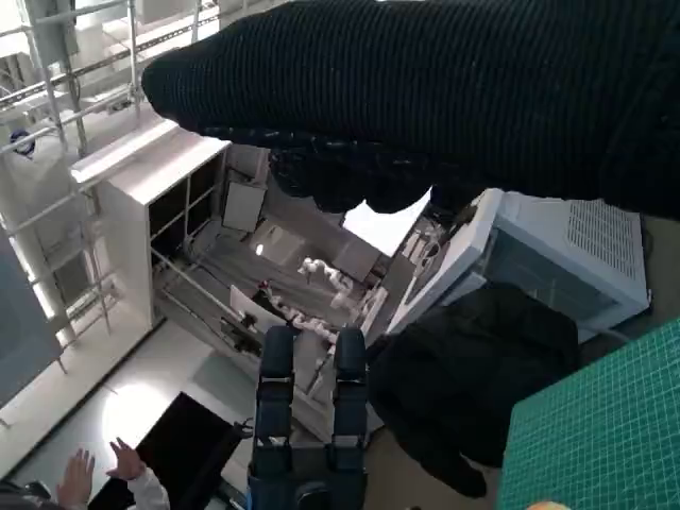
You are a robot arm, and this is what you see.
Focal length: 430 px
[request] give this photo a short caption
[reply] robot gripper in a cluttered lab
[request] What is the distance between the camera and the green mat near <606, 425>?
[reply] 0.45 m
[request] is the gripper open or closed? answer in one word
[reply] open
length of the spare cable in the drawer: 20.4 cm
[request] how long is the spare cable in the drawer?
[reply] the spare cable is 20.4 cm long.
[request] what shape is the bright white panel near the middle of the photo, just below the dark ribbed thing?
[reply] it looks like a four-sided panel, seen at a tilt.
